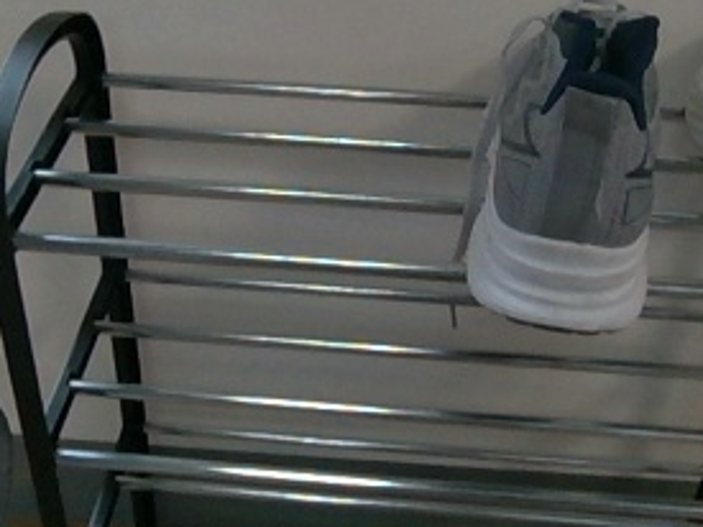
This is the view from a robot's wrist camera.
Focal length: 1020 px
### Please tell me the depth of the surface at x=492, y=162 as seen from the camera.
The distance from the camera to the surface at x=492, y=162 comes out to 18.9 in.

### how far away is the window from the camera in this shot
I don't see any window in this image.

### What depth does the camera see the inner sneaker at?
The distance from the camera to the inner sneaker is 17.4 in.

